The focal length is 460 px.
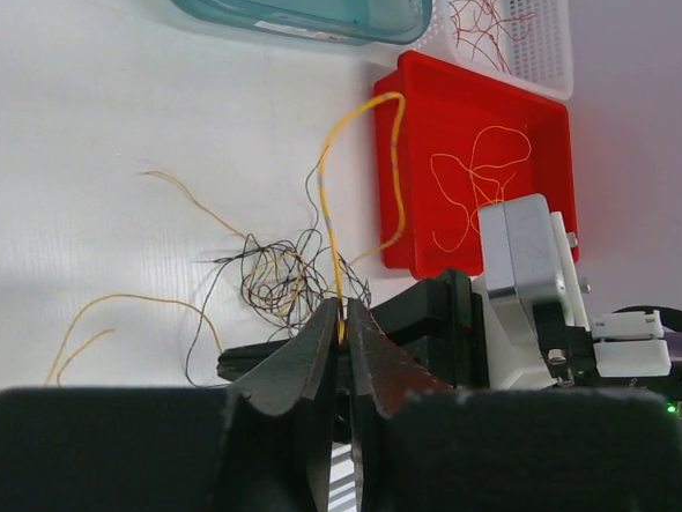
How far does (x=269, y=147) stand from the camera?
0.531 metres

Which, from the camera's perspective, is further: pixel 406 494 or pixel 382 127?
pixel 382 127

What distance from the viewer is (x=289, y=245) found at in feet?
1.771

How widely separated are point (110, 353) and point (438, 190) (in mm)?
498

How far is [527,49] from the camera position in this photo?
844mm

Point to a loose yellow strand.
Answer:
(112, 296)

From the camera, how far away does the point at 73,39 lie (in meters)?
0.412

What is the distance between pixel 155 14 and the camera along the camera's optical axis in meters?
0.458

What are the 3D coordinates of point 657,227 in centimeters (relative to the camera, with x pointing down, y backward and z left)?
(-4.9, -75.2, -52.6)

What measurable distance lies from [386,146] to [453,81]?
0.475ft

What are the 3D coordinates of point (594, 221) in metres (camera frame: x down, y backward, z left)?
(-0.063, -0.827, -0.461)

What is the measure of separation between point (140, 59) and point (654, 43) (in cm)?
79.2

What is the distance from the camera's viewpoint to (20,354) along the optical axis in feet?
1.228

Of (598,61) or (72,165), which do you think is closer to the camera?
(72,165)

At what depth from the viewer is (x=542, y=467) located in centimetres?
3.0

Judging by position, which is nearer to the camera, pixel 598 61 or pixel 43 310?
pixel 43 310

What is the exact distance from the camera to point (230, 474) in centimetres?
3.5

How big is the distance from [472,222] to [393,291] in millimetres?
209
